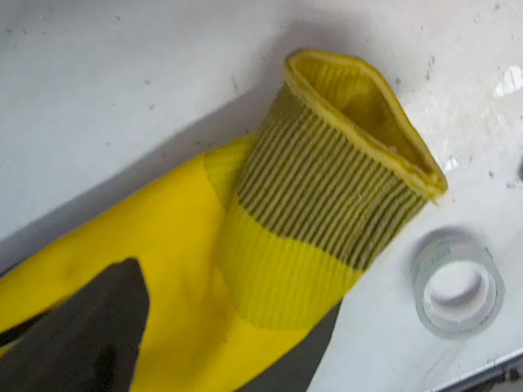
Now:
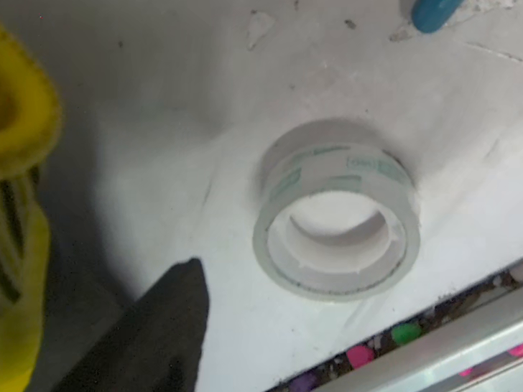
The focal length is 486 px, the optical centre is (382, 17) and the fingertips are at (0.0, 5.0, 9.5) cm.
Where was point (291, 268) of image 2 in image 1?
[427, 311]
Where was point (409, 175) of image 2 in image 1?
[496, 267]
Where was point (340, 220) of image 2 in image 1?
[450, 290]
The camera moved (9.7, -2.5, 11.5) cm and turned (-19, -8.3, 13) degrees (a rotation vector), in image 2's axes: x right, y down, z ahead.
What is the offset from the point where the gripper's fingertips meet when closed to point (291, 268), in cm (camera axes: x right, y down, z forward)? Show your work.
In image 1: (427, 311)
Lens distortion: small
Corrected for the turn = (427, 311) rotated by (19, 8.3, -13) degrees = (532, 105)
Disparity in x = 532 − 291 = 241 px
Pixels from centre = 532 − 382 = 150 px
Depth = (focal length × move right − pixels from centre × move ahead) ÷ disparity = (486 × 9.7 − 150 × 11.5) ÷ 241 = (4714.2 − 1725) ÷ 241 = 2989.2 ÷ 241 = 12.4 cm
Right of the camera ≈ -2.3 cm
Down from the camera ≈ 6.0 cm
Offset = (right, down, depth) − fingertips = (-2.3, 6.0, 12.4) − (0.0, 5.0, 9.5) = (-2.3, 1.0, 2.9) cm
Between the fingers? no
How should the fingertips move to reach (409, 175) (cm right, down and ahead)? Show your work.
In image 1: (496, 267)
Lens distortion: small
Corrected for the turn = (496, 267) rotated by (19, 8.3, -13) degrees = (592, 58)
Disparity in x = 592 − 409 = 183 px
Pixels from centre = 592 − 382 = 210 px
Depth = (focal length × move right − pixels from centre × move ahead) ÷ disparity = (486 × 9.7 − 210 × 11.5) ÷ 183 = (4714.2 − 2415) ÷ 183 = 2299.2 ÷ 183 = 12.6 cm
Right of the camera ≈ 0.7 cm
Down from the camera ≈ 3.8 cm
Offset = (right, down, depth) − fingertips = (0.7, 3.8, 12.6) − (0.0, 5.0, 9.5) = (0.7, -1.2, 3.1) cm
Between the fingers? no
